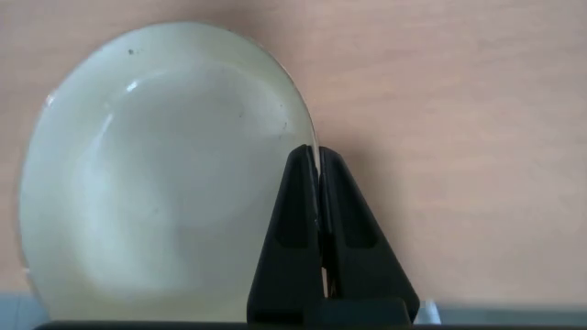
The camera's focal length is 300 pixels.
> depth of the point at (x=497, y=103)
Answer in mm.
approx. 153 mm
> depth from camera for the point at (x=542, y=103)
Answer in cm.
approx. 14.9 cm
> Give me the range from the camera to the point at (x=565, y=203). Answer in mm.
approx. 137 mm
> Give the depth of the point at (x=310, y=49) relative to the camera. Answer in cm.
approx. 17.9 cm
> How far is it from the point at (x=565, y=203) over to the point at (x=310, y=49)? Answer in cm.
approx. 15.1 cm
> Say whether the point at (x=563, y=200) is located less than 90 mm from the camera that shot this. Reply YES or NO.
NO
